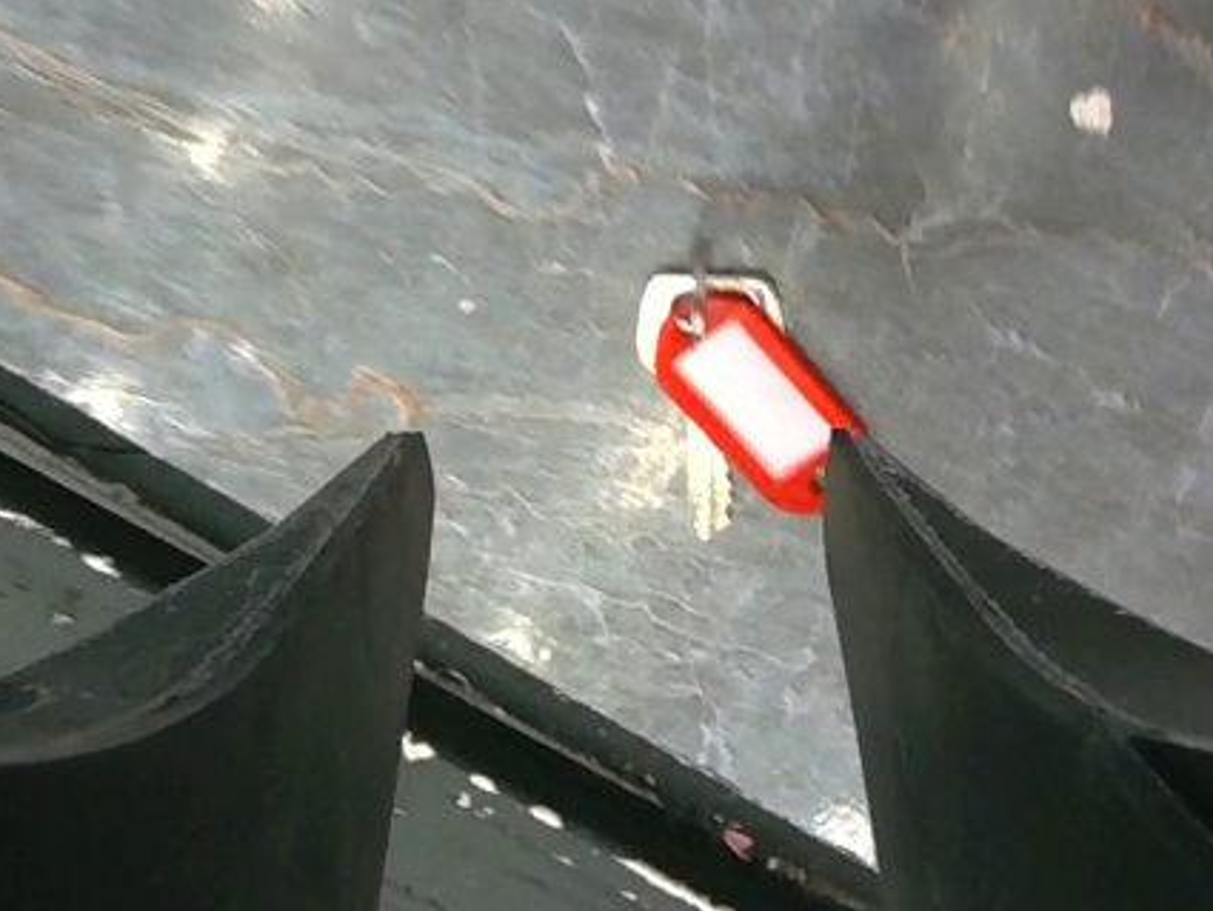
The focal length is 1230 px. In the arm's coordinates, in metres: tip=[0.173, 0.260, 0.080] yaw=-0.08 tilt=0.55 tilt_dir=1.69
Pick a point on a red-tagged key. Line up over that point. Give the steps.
Red-tagged key: pixel (743, 381)
Going straight down, the gripper lands at: (677, 287)
Gap right in the picture ≈ 0.011 m
Gap up in the picture ≈ -0.016 m
Picture right, in the arm's axes = (cos(yaw), sin(yaw)) = (cos(-0.08), sin(-0.08)) = (0.997, -0.080)
Picture up, in the arm's axes = (-sin(yaw), cos(yaw)) = (0.080, 0.997)
Move = gap right × picture right + gap up × picture up = 0.011 × (0.997, -0.080) + (-0.016) × (0.080, 0.997) = (0.010, -0.017) m
Goal = tip + move = (0.173, 0.260) + (0.010, -0.017) = (0.183, 0.243) m
Length of the move = √(0.010² + (-0.017)²) = 0.01972 m
Lined up to begin with (within 0.02 m)? 0.01972 < 0.02, so yes
